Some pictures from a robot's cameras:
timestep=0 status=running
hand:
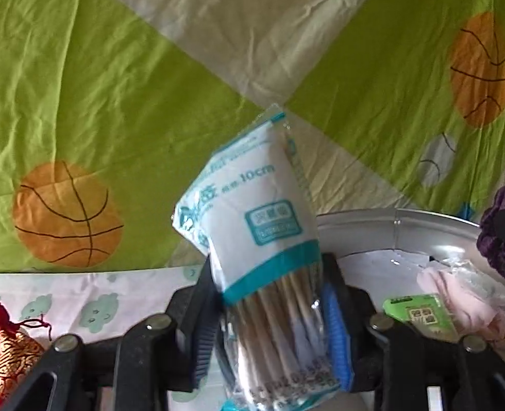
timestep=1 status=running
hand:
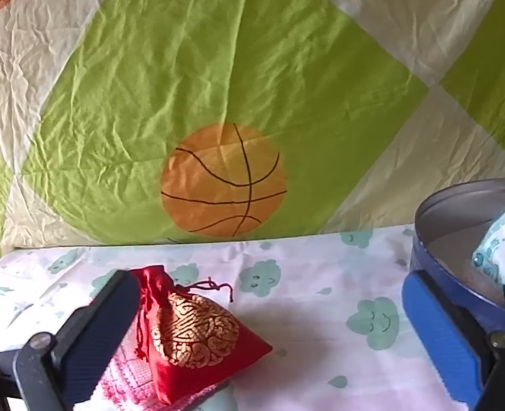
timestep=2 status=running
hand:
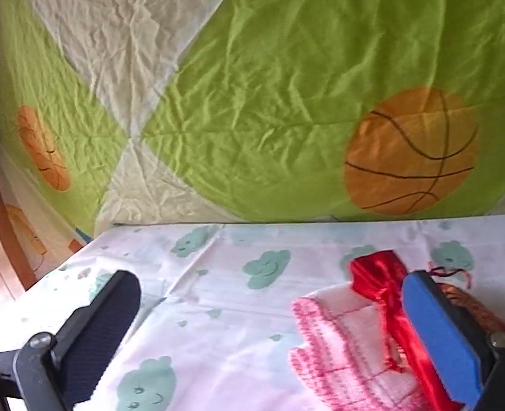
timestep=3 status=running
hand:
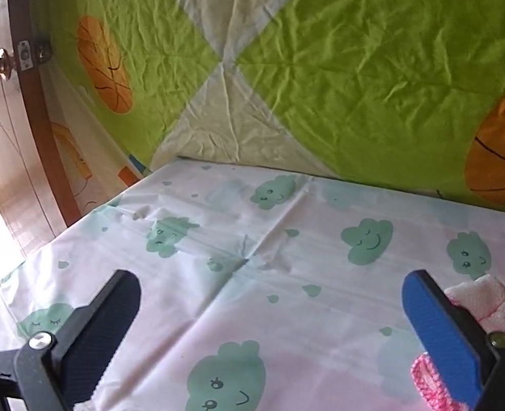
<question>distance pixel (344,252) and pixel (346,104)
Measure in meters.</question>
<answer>About 0.132m</answer>
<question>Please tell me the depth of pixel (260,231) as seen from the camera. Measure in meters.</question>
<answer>About 0.295m</answer>
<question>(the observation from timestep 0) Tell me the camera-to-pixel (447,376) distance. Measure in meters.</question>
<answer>About 0.061m</answer>
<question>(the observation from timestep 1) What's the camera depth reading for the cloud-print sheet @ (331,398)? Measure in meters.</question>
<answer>About 0.176m</answer>
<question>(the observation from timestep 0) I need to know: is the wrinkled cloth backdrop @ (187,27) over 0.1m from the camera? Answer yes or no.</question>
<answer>Yes</answer>
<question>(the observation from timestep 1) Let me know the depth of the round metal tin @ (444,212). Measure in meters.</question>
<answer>About 0.304m</answer>
